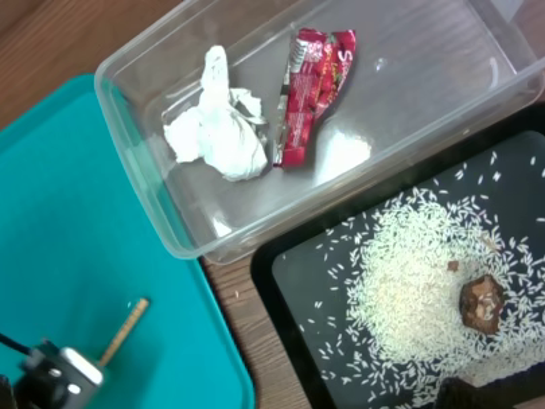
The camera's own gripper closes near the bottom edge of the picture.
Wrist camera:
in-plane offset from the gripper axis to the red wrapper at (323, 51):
85 millimeters to the right and 63 millimeters up
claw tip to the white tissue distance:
326 millimeters
